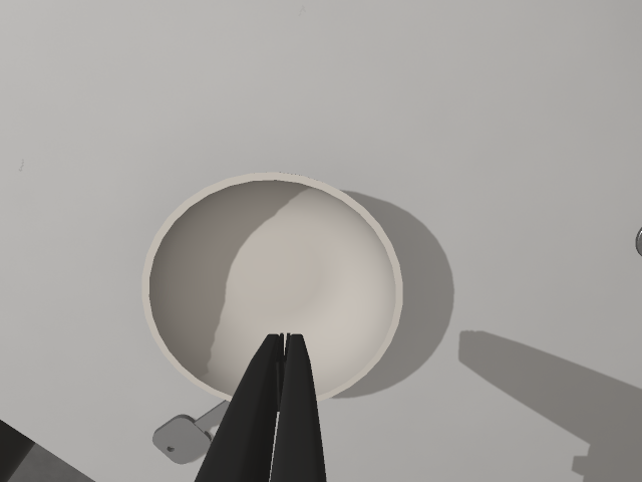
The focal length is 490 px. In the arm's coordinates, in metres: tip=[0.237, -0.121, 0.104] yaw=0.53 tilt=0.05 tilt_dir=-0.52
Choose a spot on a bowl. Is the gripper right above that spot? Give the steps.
Bowl: at (271, 281)
Going straight down, the gripper lands at: (292, 257)
Gap right in the image ~ -0.011 m
Gap up in the image ~ -0.012 m
Image right, in the arm's axes = (cos(yaw), sin(yaw)) = (cos(0.53), sin(0.53)) = (0.863, 0.506)
Image up, in the arm's axes = (-sin(yaw), cos(yaw)) = (-0.506, 0.863)
Move = gap right * image right + gap up * image up = -0.011 * (0.863, 0.506) + (-0.012) * (-0.506, 0.863) = (-0.003, -0.016) m
Target = tip + move = (0.237, -0.121) + (-0.003, -0.016) = (0.234, -0.137) m
Length of the move = sqrt((-0.003)**2 + (-0.016)**2) = 0.016 m
Lined up (within 0.02 m)? 0.016 < 0.02, so yes
